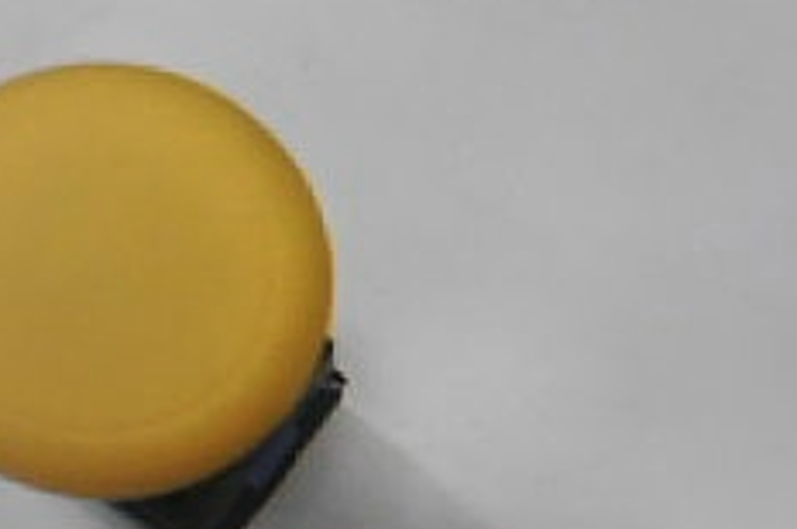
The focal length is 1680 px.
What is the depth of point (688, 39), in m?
0.238
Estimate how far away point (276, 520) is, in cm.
21.8
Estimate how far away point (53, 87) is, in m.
0.147
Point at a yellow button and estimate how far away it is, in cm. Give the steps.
Location: (104, 249)
Endpoints: (104, 66), (104, 496)
Size in pixels = 496 − 66 = 430 px
Real size ≈ 3.8 cm
Distance = focal length × real size / size in pixels = 1680 × 3.8 / 430 = 14.8 cm
